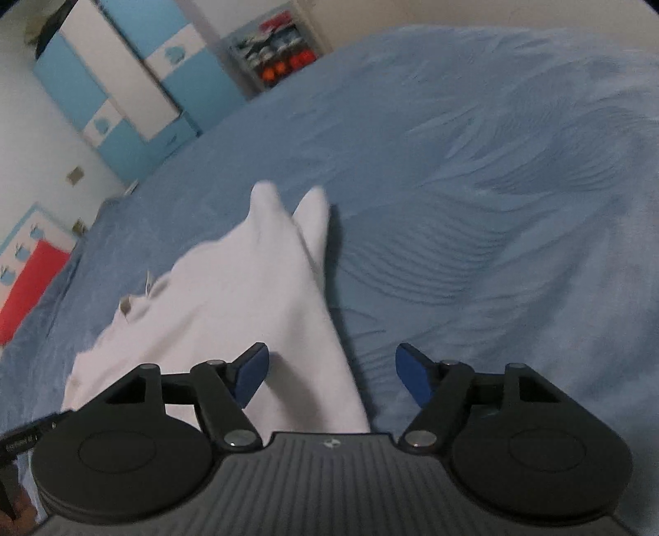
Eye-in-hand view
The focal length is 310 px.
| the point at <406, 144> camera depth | 252mm |
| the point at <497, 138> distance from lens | 194mm |
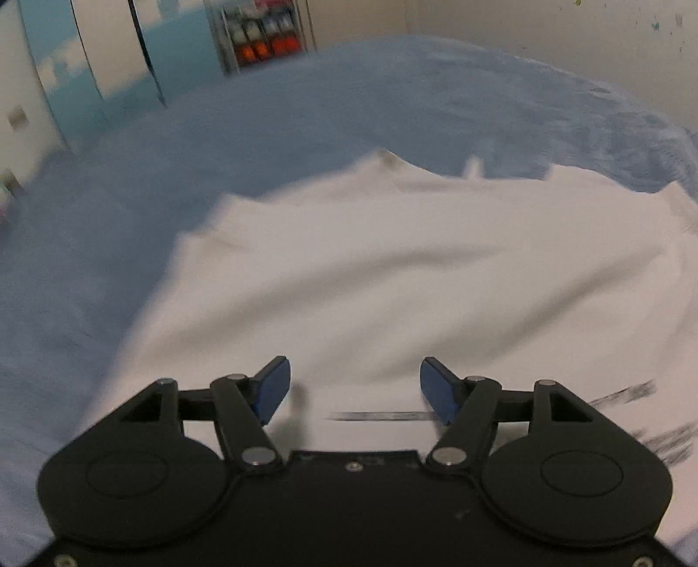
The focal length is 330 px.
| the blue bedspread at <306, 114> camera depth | 439mm |
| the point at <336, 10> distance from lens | 1771mm |
